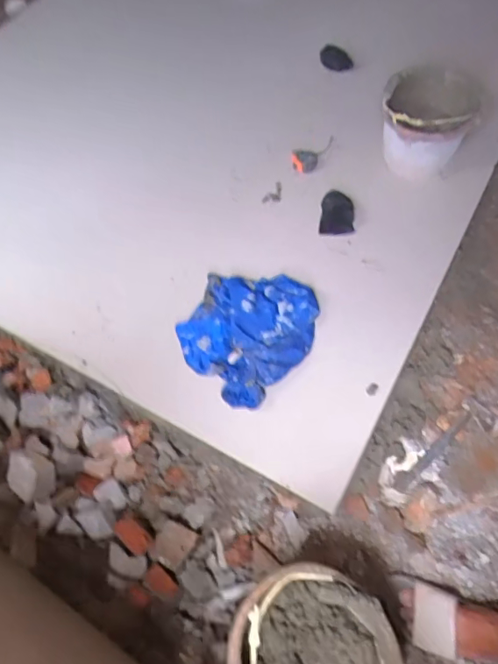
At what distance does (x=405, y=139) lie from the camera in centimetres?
126.2

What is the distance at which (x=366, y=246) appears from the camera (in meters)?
1.285

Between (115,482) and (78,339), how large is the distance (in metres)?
0.357

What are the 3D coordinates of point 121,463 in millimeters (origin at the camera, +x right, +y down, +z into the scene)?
(-287, 296, 1114)

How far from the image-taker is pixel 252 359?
1.129 meters

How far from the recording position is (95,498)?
3.570 ft

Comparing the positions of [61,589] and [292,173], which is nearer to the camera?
[61,589]

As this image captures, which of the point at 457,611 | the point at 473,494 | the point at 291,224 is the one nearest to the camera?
the point at 457,611

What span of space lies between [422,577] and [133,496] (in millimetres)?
625

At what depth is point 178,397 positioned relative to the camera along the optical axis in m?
1.127

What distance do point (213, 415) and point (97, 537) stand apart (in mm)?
361

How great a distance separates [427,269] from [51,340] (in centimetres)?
101.5

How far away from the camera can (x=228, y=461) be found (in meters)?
1.099

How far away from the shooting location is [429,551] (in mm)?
1015

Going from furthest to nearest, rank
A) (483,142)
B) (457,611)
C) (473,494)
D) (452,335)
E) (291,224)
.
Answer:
(291,224) → (483,142) → (452,335) → (473,494) → (457,611)

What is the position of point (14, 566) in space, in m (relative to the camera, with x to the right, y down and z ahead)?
(-0.491, 0.491, 1.039)

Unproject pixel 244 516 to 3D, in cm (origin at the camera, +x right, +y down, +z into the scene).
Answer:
(-1.0, 40.1, 107.8)

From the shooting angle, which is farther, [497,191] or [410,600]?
[497,191]

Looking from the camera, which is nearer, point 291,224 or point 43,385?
point 43,385

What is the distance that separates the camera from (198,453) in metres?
1.127

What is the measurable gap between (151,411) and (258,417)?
0.246 meters

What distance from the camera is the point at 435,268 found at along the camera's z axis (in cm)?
139.0

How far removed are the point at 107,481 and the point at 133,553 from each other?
0.560 feet
